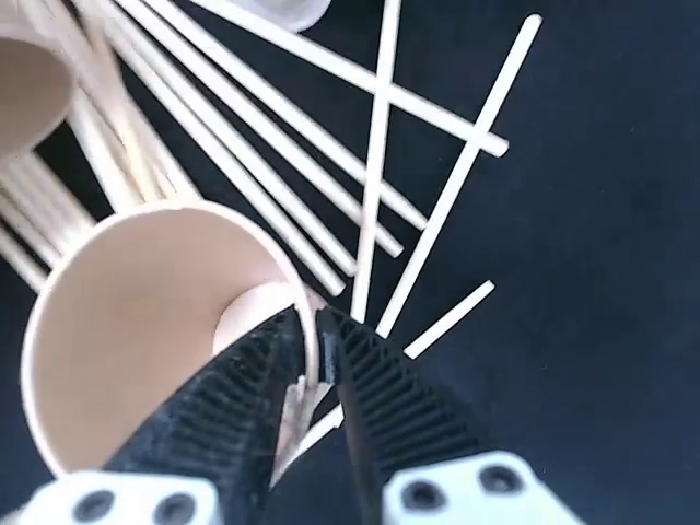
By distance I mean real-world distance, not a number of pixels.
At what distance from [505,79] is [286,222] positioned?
0.107 m

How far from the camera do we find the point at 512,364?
0.231 m

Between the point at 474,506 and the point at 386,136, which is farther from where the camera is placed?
the point at 386,136

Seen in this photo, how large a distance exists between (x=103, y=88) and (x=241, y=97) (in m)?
0.050

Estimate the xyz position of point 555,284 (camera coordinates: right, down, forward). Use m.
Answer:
(0.096, 0.013, 0.225)

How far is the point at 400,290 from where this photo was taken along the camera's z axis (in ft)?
0.702

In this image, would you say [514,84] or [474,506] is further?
[514,84]

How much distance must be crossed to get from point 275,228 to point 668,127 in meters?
0.176

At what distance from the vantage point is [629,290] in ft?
0.756

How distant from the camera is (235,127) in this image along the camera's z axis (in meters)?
0.196

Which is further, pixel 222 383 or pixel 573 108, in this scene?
pixel 573 108

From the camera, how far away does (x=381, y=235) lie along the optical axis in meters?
0.206

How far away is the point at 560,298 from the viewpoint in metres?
0.227

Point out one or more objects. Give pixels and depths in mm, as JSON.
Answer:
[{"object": "chopsticks", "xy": [267, 129], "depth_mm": 195}]

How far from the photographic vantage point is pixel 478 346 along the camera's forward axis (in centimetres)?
22.7

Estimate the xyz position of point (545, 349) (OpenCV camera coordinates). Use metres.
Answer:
(0.093, 0.044, 0.231)

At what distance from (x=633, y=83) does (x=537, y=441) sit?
16.7cm

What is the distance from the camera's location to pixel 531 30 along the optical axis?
20.1 cm
